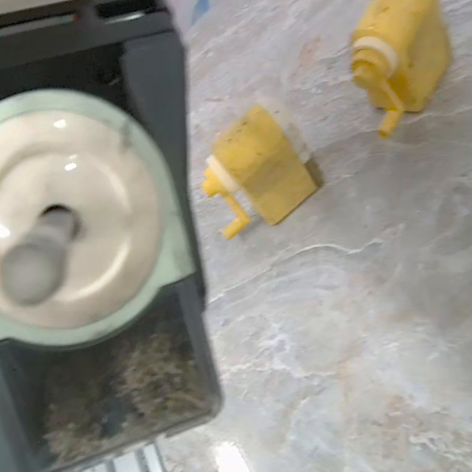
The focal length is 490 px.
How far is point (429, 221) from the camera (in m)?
0.361
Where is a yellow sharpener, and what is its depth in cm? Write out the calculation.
Position in the image: (260, 156)
Endpoints: (233, 124), (278, 221)
Span in the image = √((278 − 233)² + (221 − 124)²) = 107 px
Real span ≈ 8.9 cm
Distance from the camera = focal length × real span / span in the image = 490 × 8.9 / 107 = 40.8 cm
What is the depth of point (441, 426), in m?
0.300
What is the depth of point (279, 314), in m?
0.394
